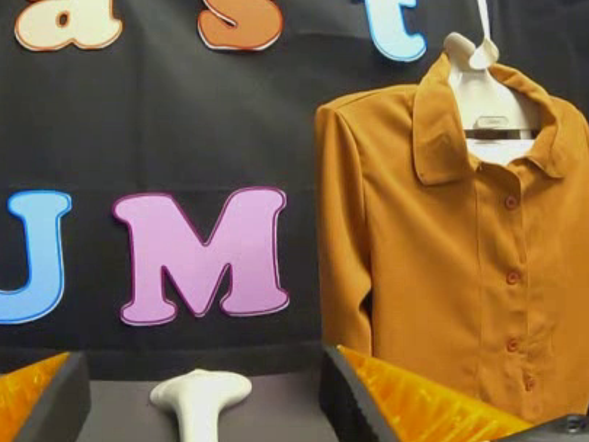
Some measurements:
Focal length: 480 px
I want to know how far the orange-brown buttoned shirt near (469, 244) is from the spot at pixel (412, 173). (in cm)
I'd say 11.7 centimeters.
How far from the camera would you say the orange-brown buttoned shirt near (469, 244) is, in cm?
Looks like 52.4 centimeters.
Quick one: the spot at pixel (141, 354) nearer the lens than the spot at pixel (195, 400)? Write 1 for yes and 0 for no.
0
